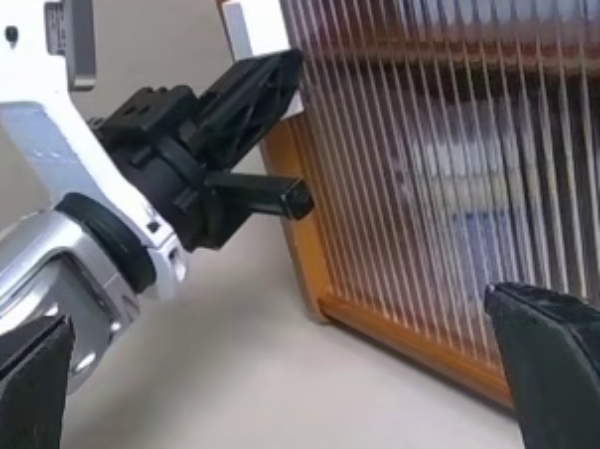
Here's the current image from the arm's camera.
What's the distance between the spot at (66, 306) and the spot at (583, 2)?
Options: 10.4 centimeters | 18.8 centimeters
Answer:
18.8 centimeters
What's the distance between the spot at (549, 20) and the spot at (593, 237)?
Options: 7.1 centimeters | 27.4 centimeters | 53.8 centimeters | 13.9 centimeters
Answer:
7.1 centimeters
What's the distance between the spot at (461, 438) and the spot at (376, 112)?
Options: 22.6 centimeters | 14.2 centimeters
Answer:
14.2 centimeters
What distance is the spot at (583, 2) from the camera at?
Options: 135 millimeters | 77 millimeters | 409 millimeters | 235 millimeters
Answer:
235 millimeters
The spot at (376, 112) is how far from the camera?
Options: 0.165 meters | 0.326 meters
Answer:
0.326 meters
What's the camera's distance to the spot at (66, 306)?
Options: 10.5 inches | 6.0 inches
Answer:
10.5 inches
